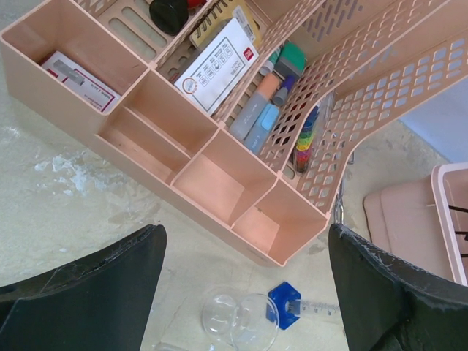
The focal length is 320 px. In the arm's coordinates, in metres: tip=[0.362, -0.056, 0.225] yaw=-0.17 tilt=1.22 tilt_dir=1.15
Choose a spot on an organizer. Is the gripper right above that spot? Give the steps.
Organizer: pixel (210, 184)
Going straight down, the gripper lands at: (132, 255)
Error right in the picture ≈ 0.068 m
Error up in the picture ≈ 0.079 m
Picture right, in the arm's axes = (cos(yaw), sin(yaw)) = (cos(-0.17), sin(-0.17)) = (0.986, -0.169)
Picture up, in the arm's axes = (-sin(yaw), cos(yaw)) = (0.169, 0.986)
Move = error right · picture right + error up · picture up = 0.068 · (0.986, -0.169) + 0.079 · (0.169, 0.986) = (0.080, 0.066) m
Target = tip + move = (0.362, -0.056) + (0.080, 0.066) = (0.442, 0.010) m
Distance to move = √(0.080² + 0.066²) = 0.104 m
Lined up (within 0.02 m)? 0.104 ≥ 0.02, so no
